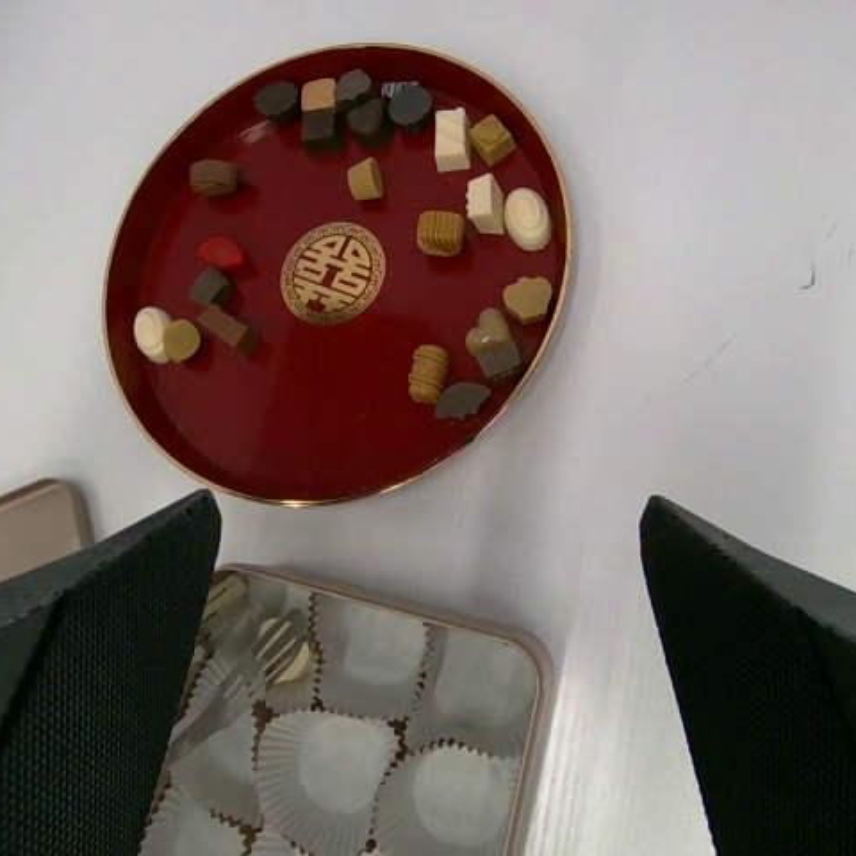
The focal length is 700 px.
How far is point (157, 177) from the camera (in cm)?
47.1
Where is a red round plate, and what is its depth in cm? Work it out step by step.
Pixel: (304, 423)
Edge pixels: (163, 449), (512, 100)
Span in the image = √((512 - 163)² + (449 - 100)²) = 494 px
Physical span ≈ 29.8 cm
Depth = focal length × physical span / span in the image = 700 × 29.8 / 494 = 42.2 cm
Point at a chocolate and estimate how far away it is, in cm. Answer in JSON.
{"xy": [411, 107], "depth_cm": 44.6}
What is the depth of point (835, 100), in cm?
39.7
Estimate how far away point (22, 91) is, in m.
0.554
